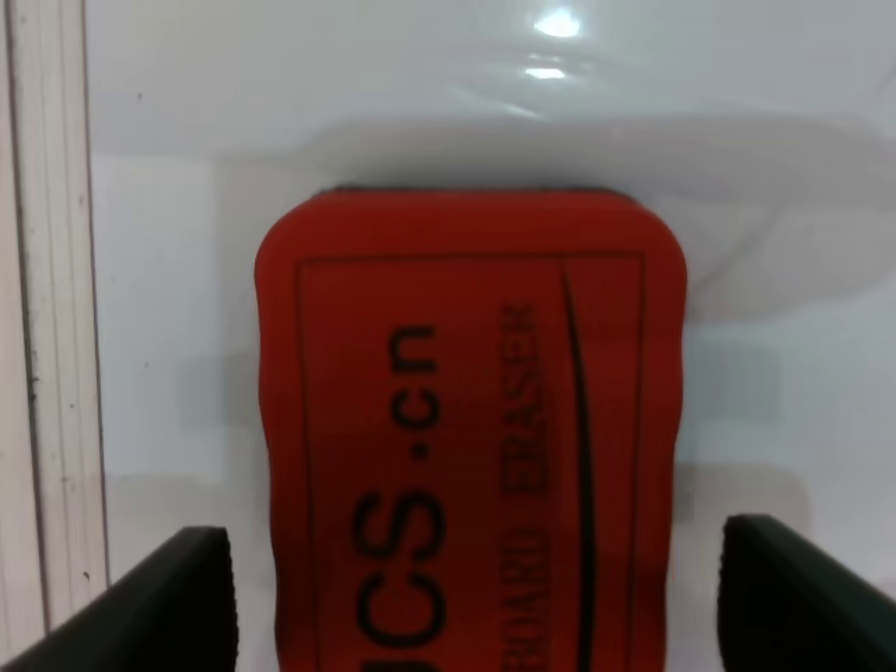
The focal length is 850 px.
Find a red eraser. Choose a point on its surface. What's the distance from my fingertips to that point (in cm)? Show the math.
Where the fingertips would meet: at (478, 548), depth ≈ 12.4 cm
Red eraser: at (471, 349), depth ≈ 11.0 cm
Ahead = object depth − fingertip depth = 11.0 − 12.4 = -1.4 cm
Right of the fingertips ≈ -0.1 cm
Down from the fingertips ≈ -2.9 cm
Straight-line distance = √(ahead² + right² + down²) = √((-1.4)² + (-0.1)² + (-2.9)²) = 3.2 cm
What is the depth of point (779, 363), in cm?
13.8
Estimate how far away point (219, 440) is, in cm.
13.9
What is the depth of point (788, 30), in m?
0.125
